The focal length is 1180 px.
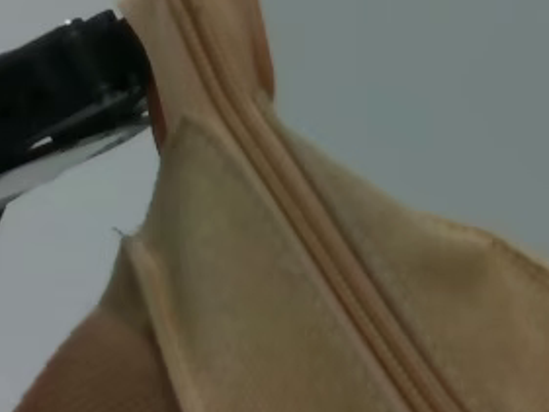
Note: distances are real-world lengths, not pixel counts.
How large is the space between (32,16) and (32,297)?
0.20 m

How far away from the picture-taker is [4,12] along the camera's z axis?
81.7 cm

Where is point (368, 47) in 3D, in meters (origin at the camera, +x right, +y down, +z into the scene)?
(0.056, -0.095, 0.702)

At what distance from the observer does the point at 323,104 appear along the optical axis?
2.483 feet

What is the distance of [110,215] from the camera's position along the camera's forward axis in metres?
0.85

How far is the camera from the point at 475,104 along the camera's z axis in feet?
2.06

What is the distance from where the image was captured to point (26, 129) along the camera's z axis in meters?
0.25

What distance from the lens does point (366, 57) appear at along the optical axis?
706 mm

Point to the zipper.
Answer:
(352,313)

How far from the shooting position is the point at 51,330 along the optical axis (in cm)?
84.3

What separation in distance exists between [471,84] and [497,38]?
0.112 ft

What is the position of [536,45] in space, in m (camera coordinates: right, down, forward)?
(0.131, -0.080, 0.583)

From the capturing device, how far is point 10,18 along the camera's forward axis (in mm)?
819

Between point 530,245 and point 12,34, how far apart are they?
39.9 centimetres

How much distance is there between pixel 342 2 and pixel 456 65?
0.354 ft
